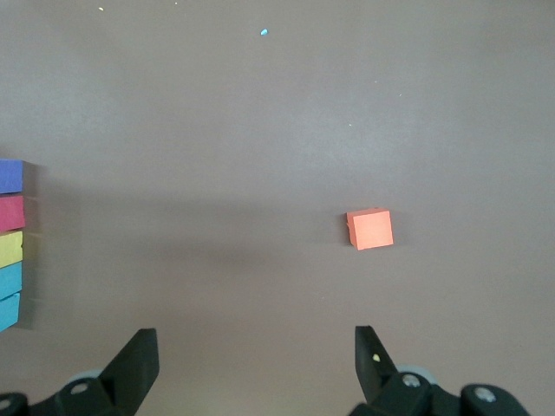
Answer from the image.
Compared with the spot now at the image centre, does the purple block at (10, 166) slip out of the picture later or earlier when the camera turns right?
Earlier.

In the camera image, which one lacks the other on its right side: the orange block at (370, 231) or the red block at (12, 218)?
The orange block.

To slide the orange block at (370, 231) toward the red block at (12, 218), which way do I push it, right or left, from the camera's view?
Left.

